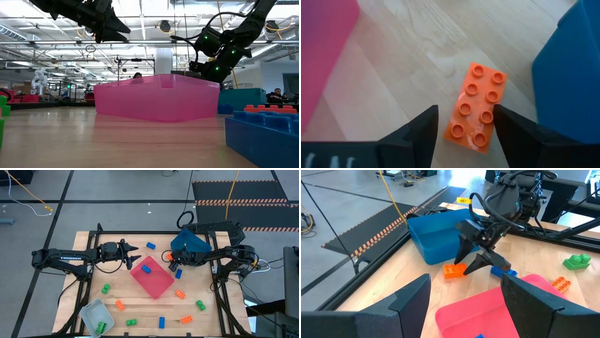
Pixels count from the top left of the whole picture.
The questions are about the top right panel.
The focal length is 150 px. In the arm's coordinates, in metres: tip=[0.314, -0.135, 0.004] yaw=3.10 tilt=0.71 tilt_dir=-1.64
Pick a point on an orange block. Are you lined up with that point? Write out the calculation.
Orange block: at (477, 108)
Spot straight below the gripper: (465, 110)
Gap right in the picture ≈ 0.007 m
Gap up in the picture ≈ 0.001 m
Picture right, in the arm's axes = (cos(yaw), sin(yaw)) = (cos(3.10), sin(3.10)) = (-0.999, 0.042)
Picture up, in the arm's axes = (-sin(yaw), cos(yaw)) = (-0.042, -0.999)
Move = gap right × picture right + gap up × picture up = 0.007 × (-0.999, 0.042) + 0.001 × (-0.042, -0.999) = (-0.007, -0.001) m
Goal = tip + move = (0.314, -0.135) + (-0.007, -0.001) = (0.307, -0.136) m
Distance to move = √((-0.007)² + (-0.001)²) = 0.007 m
Lined up (within 0.02 m)? 0.007 < 0.02, so yes
